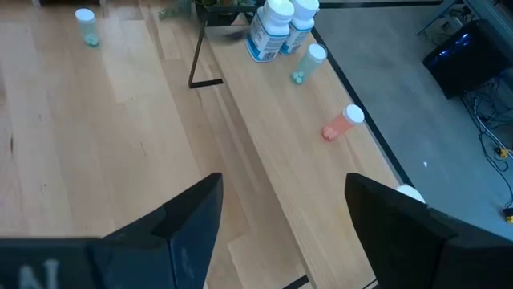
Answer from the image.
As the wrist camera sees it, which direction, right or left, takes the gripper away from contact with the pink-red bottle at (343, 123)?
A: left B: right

A

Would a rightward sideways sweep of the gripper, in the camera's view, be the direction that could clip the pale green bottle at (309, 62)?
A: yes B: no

A

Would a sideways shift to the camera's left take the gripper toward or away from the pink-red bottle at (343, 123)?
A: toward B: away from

B

